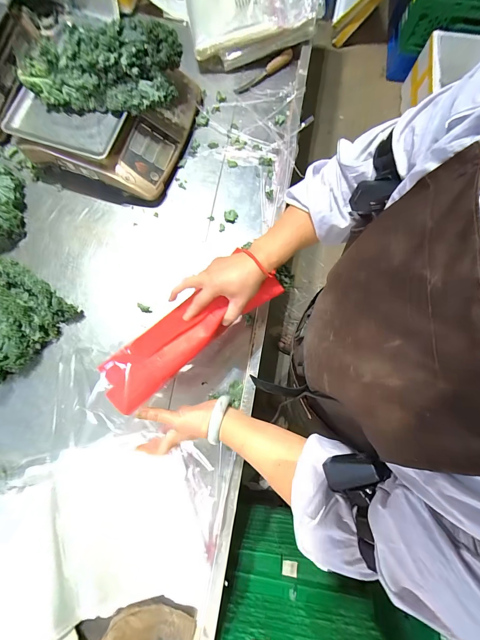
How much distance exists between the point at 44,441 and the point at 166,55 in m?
0.85

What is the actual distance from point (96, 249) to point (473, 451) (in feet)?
2.41

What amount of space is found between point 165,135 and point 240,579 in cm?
111.4

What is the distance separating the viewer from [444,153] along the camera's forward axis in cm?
21.9

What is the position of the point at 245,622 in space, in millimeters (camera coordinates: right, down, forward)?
(12, 658, 603)

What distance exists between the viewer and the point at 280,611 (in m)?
0.65

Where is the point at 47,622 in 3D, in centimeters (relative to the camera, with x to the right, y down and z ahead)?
(-34.7, 54.4, 49.8)

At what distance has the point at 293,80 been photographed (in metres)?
0.75

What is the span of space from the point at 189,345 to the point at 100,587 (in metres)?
0.50

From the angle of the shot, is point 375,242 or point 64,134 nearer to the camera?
point 375,242

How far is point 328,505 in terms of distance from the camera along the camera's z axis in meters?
0.31

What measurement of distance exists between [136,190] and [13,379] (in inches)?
19.66

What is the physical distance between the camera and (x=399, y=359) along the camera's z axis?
223mm

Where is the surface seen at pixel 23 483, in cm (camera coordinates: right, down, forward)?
(-42.9, 32.5, 54.9)

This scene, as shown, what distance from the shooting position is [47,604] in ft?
1.66

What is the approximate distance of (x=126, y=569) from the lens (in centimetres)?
53.3

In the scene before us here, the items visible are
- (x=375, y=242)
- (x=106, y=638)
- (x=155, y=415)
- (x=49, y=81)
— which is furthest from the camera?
(x=49, y=81)

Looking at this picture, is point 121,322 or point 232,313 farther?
point 121,322

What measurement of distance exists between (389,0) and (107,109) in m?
1.52

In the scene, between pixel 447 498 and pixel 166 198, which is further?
pixel 166 198

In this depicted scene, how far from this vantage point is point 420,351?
0.21 metres

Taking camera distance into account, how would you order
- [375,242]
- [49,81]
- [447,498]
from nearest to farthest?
1. [447,498]
2. [375,242]
3. [49,81]

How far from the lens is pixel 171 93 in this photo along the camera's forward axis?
1.920ft
